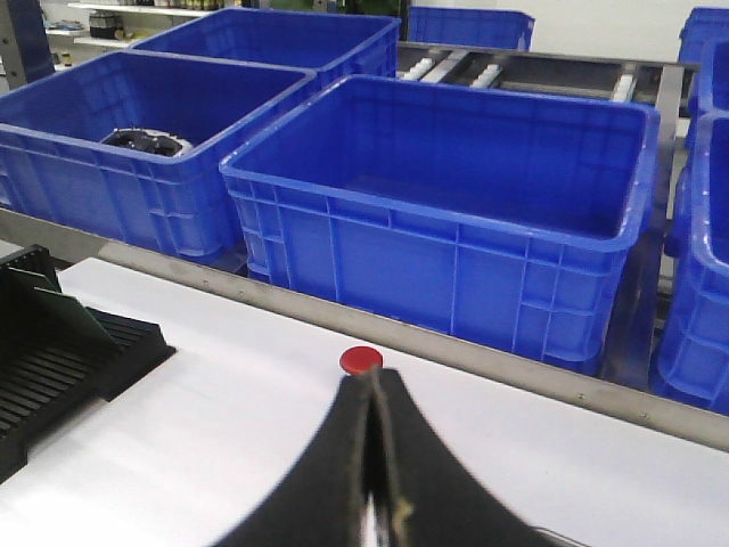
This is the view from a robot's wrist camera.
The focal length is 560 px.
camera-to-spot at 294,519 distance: 0.067 metres
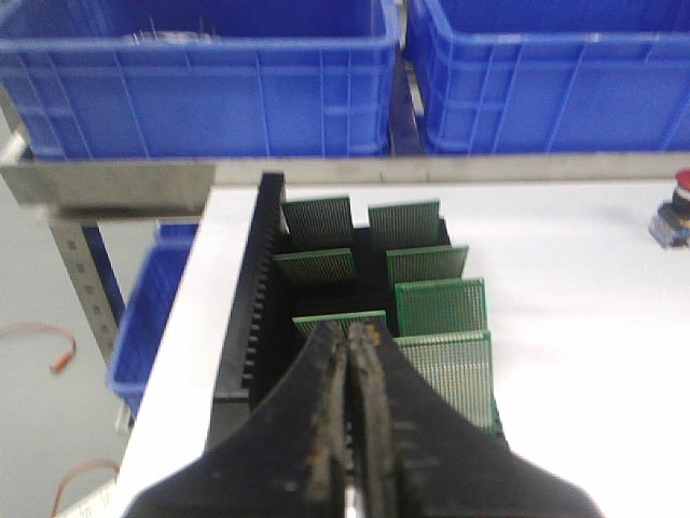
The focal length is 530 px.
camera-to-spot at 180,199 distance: 0.649 metres
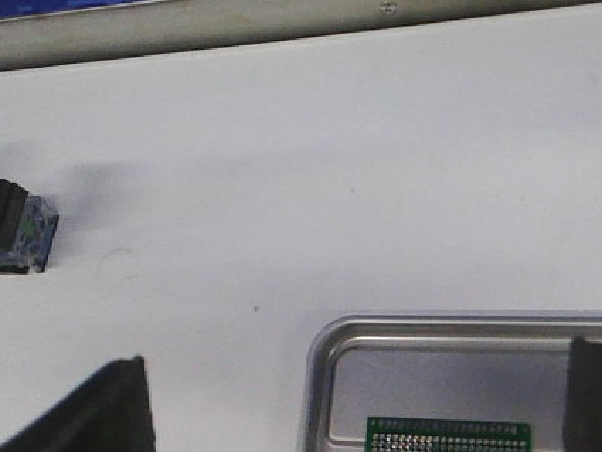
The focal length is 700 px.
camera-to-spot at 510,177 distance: 0.298 metres
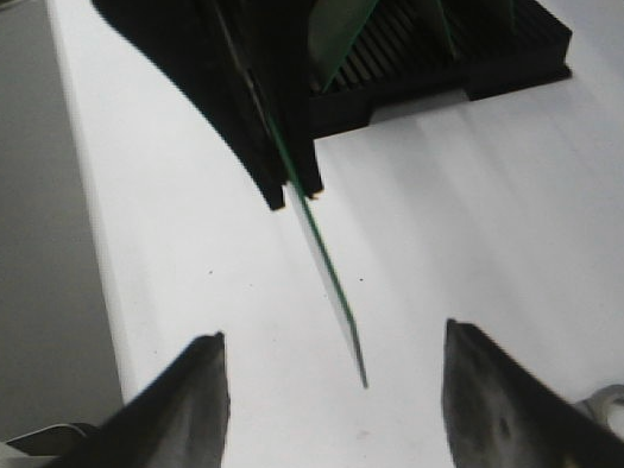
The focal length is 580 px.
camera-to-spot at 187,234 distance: 0.367 metres
